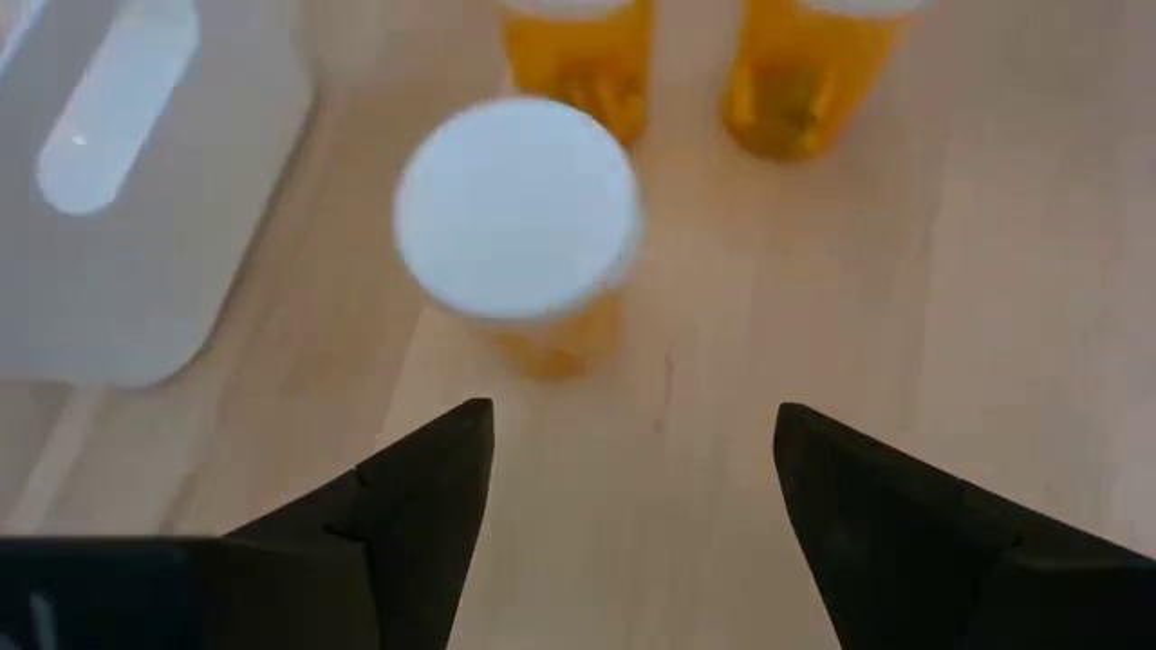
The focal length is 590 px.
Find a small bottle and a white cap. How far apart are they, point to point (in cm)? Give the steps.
Small bottle: at (575, 38), depth ≈ 13.2 cm
White cap: at (515, 199), depth ≈ 10.9 cm
Gap in the image plane ≈ 4.3 cm
Depth gap = 13.2 - 10.9 = 2.3 cm
Total distance = √(gap in the image plane² + depth gap²) = √(4.3² + 2.3²) = 4.9 cm
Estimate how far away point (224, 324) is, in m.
0.176
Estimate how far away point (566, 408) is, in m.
0.163
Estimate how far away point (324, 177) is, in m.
0.189
